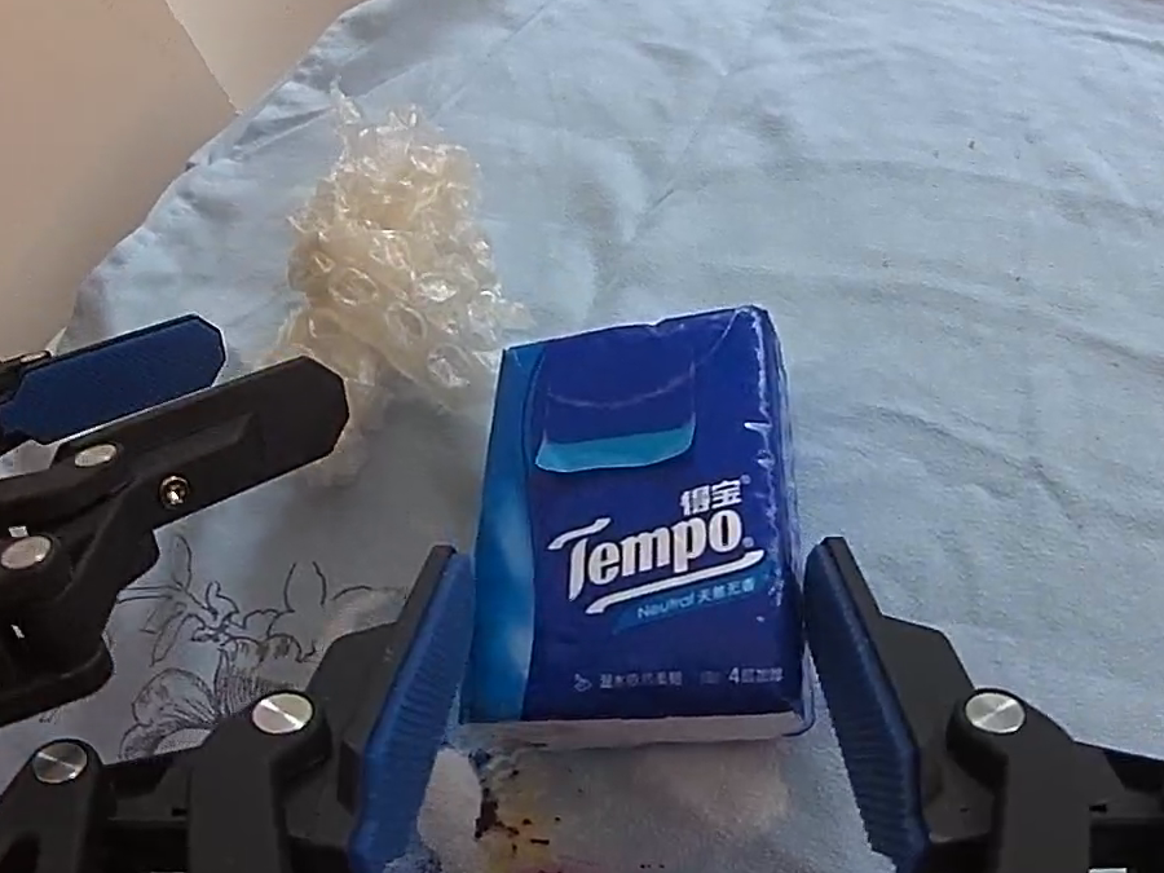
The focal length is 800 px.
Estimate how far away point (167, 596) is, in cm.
16.8
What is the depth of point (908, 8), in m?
0.23
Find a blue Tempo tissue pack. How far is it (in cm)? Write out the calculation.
Location: (648, 525)
Edge pixels: (477, 532), (796, 519)
Size in pixels = √((796 − 477)² + (532 − 519)²) = 319 px
Physical size ≈ 5.3 cm
Distance from the camera = focal length × physical size ÷ size in pixels = 800 × 5.3 ÷ 319 = 13.3 cm
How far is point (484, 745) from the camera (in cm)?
13.4
